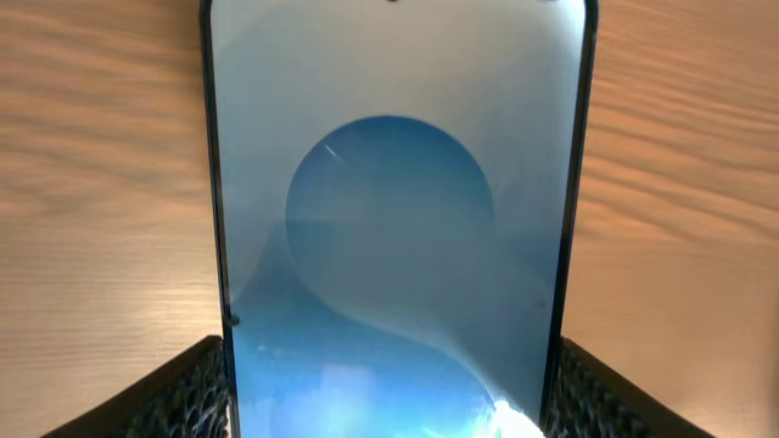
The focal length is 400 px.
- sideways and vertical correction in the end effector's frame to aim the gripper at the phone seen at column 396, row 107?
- 0.002 meters right / 0.058 meters up
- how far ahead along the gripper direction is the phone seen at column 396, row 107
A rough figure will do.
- 1 centimeter
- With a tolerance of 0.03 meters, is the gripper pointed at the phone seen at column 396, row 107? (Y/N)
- N
